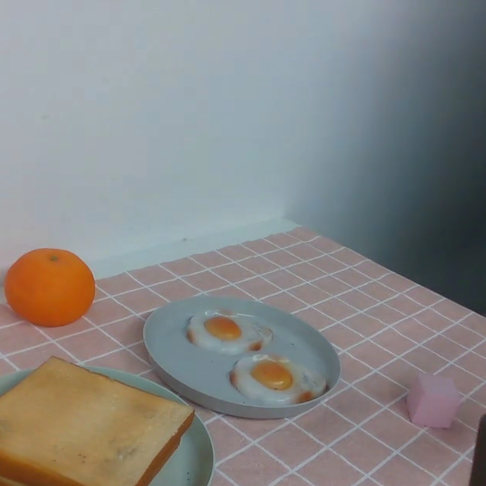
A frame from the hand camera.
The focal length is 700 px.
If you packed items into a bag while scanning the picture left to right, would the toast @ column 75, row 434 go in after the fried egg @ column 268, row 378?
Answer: no
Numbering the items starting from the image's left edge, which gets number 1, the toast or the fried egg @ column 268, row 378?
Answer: the toast
